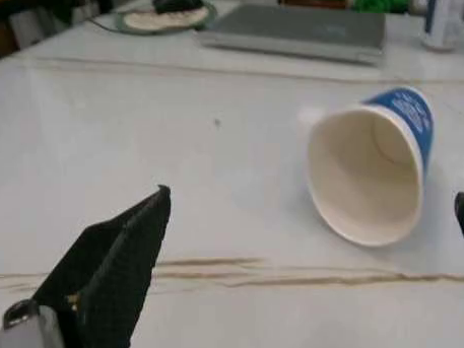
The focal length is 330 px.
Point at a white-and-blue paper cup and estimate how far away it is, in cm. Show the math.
Location: (369, 151)
Edge pixels: (308, 153), (425, 172)
Apparent size = √((425 - 308)² + (172 - 153)²) = 119 px
Actual size ≈ 8.7 cm
Depth = focal length × actual size / apparent size = 330 × 8.7 / 119 = 24.1 cm
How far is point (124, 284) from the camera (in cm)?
8.7
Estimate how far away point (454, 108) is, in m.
0.408
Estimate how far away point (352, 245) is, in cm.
26.6
